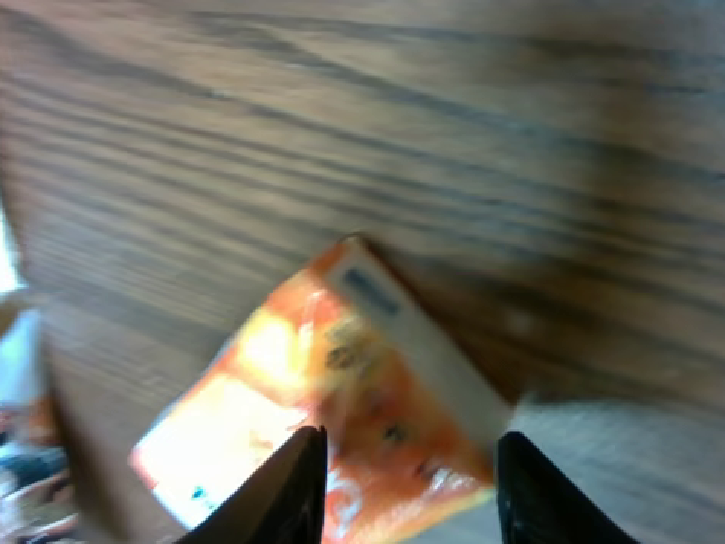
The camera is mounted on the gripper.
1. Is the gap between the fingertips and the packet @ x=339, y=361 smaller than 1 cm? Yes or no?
no
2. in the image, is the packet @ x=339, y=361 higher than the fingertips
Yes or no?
yes
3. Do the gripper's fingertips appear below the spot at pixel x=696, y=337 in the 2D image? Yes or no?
yes
